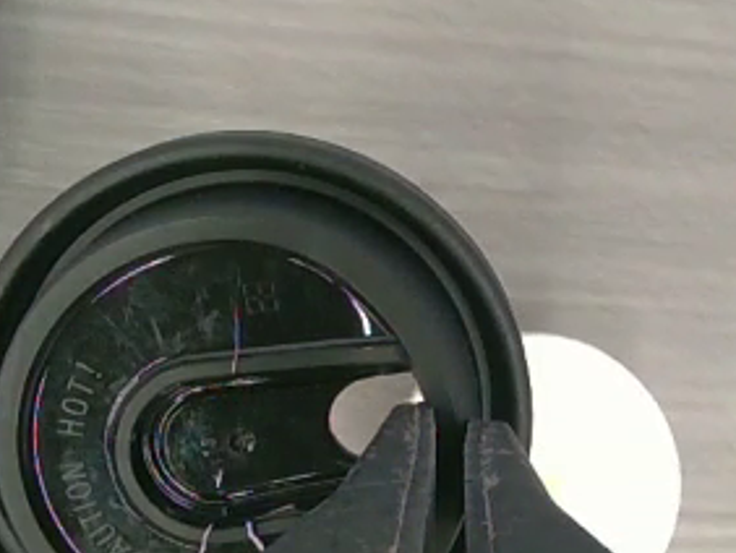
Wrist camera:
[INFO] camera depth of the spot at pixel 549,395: 11.7 in.
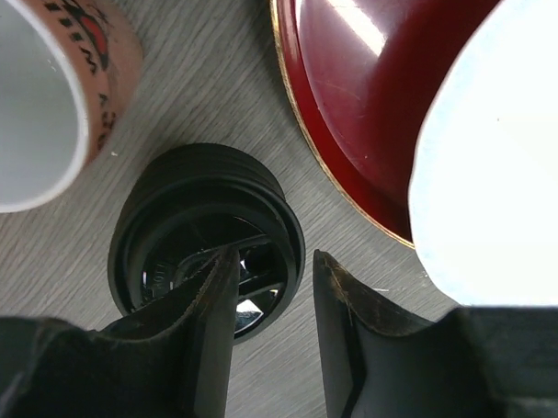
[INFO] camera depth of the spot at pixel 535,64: 6.0 in.
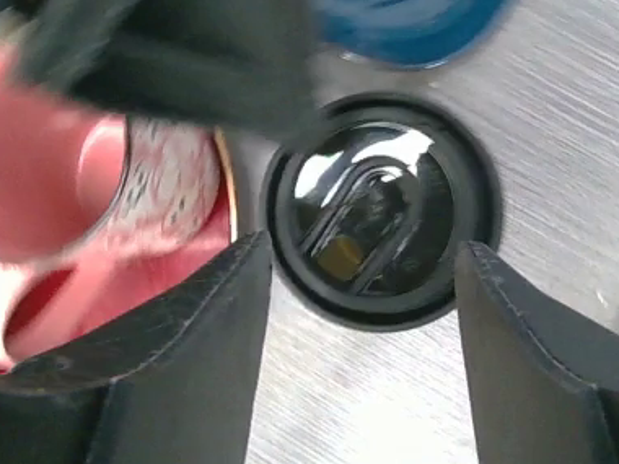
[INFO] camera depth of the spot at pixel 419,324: 8.9 in.
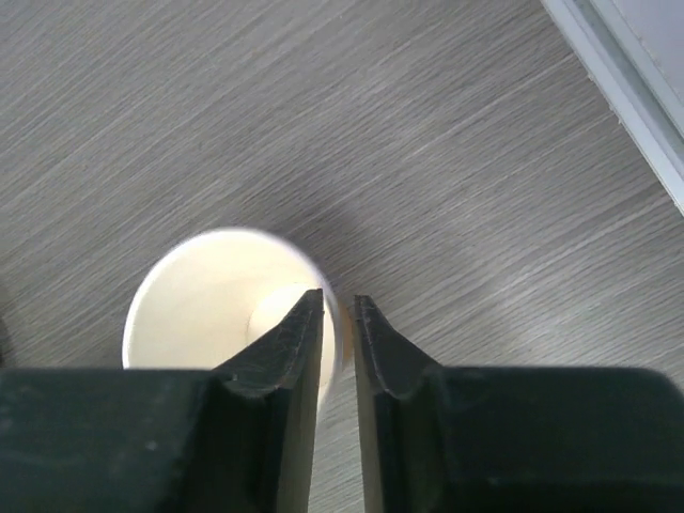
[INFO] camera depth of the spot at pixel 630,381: 1.3 in.
